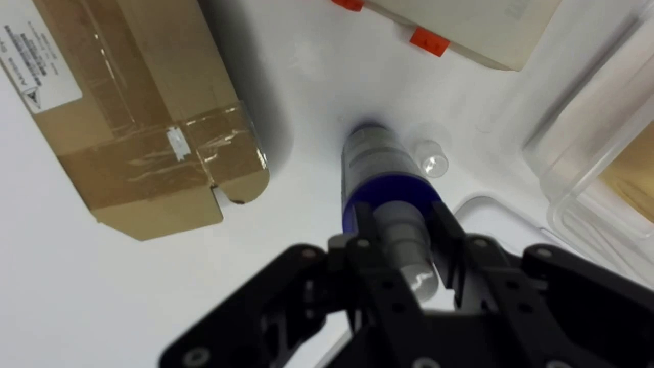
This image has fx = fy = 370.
The distance between the lens and the spot at pixel 454,234 is 13.6 centimetres.
A straight line from the spot at pixel 414,120 to the spot at pixel 627,39 would be 16.3 centimetres long.
The spot at pixel 282,260 appears at a camera distance of 11.6 centimetres.
The spot at pixel 599,207 sits 32.6 centimetres from the camera.
